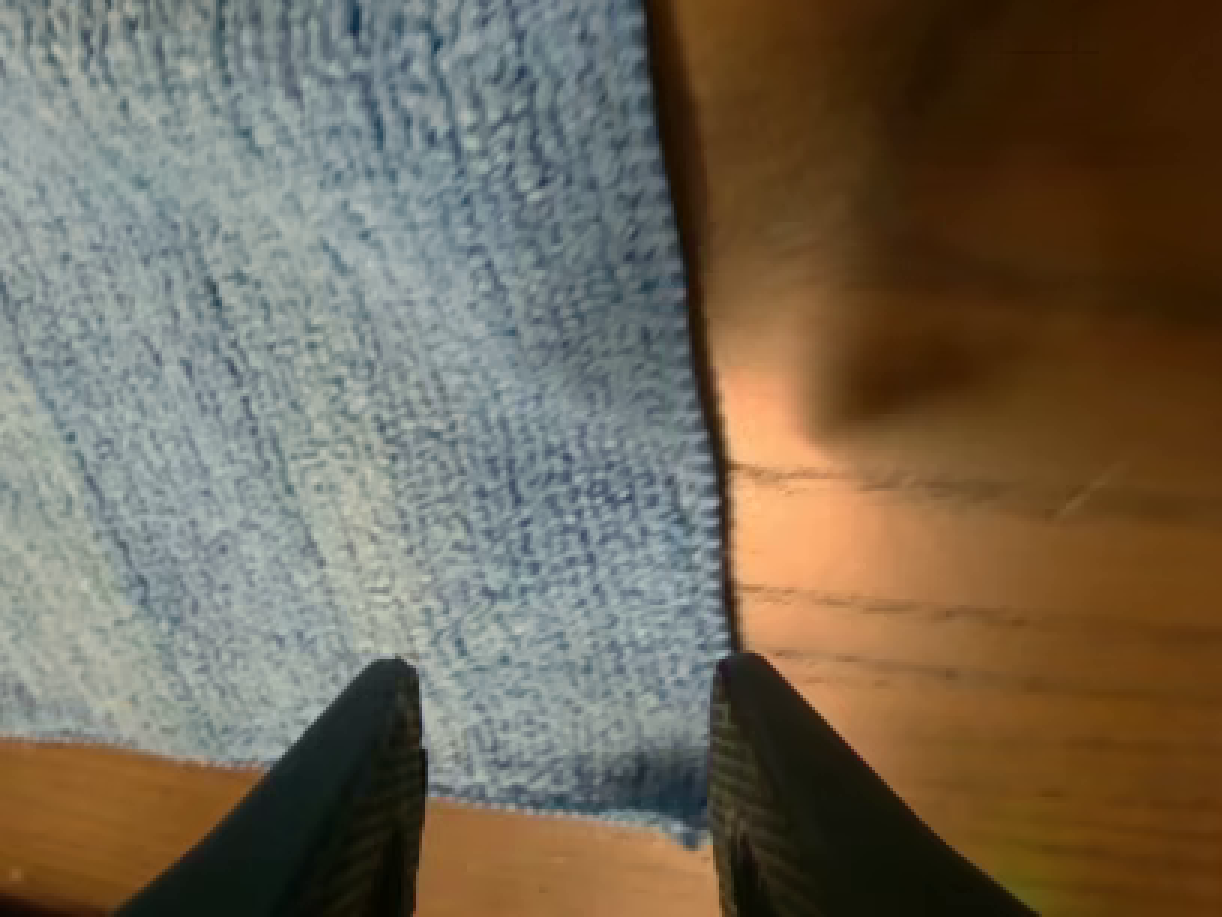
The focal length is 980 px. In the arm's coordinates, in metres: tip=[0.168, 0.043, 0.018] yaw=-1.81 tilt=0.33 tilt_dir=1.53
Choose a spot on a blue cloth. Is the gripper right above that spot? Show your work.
Blue cloth: at (154, 376)
Going straight down, the gripper lands at: (637, 534)
Offset right in the image ≈ -0.072 m
Offset up in the image ≈ 0.010 m
Image right, in the arm's axes = (cos(yaw), sin(yaw)) = (cos(-1.81), sin(-1.81)) = (-0.237, -0.972)
Image up, in the arm's axes = (-sin(yaw), cos(yaw)) = (0.972, -0.237)
Move = offset right * image right + offset up * image up = -0.072 * (-0.237, -0.972) + 0.010 * (0.972, -0.237) = (0.027, 0.068) m
Target = tip + move = (0.168, 0.043) + (0.027, 0.068) = (0.195, 0.111) m
Distance to move = sqrt(0.027^2 + 0.068^2) = 0.073 m
Lined up (within 0.02 m)? 0.073 >= 0.02, so no
